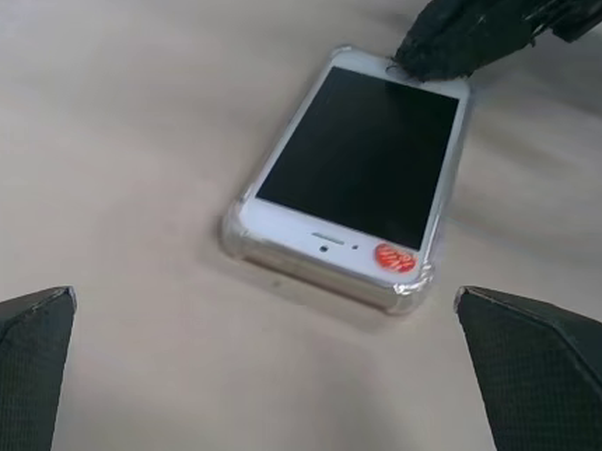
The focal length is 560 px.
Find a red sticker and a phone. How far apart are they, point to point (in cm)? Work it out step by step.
Red sticker: pixel (395, 261), depth ≈ 14.4 cm
Phone: pixel (339, 212), depth ≈ 15.6 cm
Offset across the image ≈ 1.9 cm
Depth offset = 15.6 − 14.4 = 1.2 cm
Distance = √(offset across the image² + depth offset²) = √(1.9² + 1.2²) = 2.2 cm
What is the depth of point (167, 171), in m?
0.16
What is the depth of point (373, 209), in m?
0.16
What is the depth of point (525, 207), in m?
0.17
